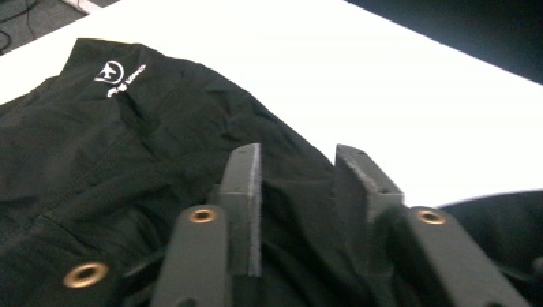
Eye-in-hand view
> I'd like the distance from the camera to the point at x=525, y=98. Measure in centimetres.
31 centimetres.
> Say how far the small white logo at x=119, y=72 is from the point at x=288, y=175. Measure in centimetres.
15 centimetres.
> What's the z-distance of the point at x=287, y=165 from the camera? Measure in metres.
0.22 metres.
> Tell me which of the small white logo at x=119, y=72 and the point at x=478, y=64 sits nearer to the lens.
The small white logo at x=119, y=72.
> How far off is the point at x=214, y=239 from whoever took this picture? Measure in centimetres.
6 centimetres.
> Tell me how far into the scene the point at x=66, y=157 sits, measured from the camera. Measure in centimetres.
19 centimetres.
